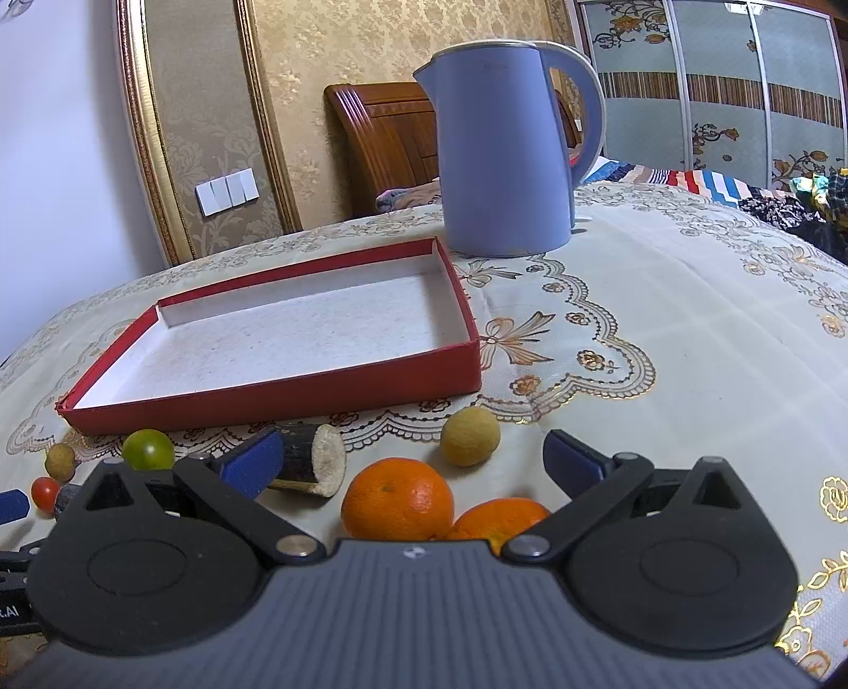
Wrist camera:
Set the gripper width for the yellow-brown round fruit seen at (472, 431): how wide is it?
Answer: 0.029m.
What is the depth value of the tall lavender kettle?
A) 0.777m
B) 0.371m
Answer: B
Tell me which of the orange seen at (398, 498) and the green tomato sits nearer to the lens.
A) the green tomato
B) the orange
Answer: B
